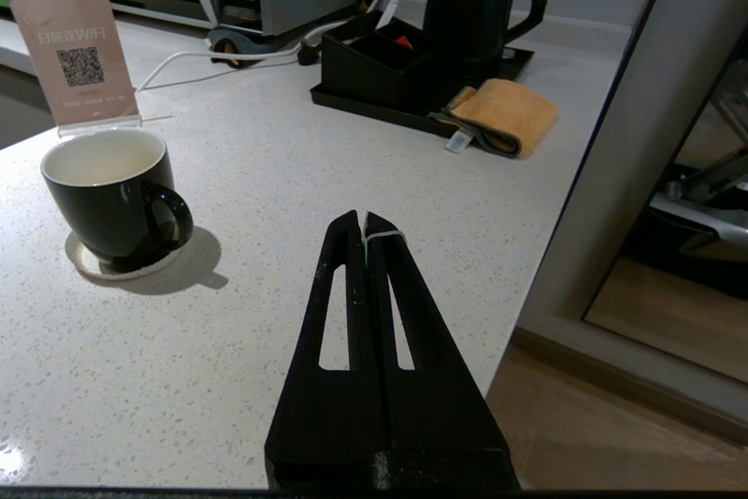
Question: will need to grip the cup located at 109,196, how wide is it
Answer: 84 mm

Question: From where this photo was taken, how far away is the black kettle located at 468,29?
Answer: 668 mm

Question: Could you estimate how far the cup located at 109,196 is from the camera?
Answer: 324 mm

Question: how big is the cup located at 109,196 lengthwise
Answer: 123 mm

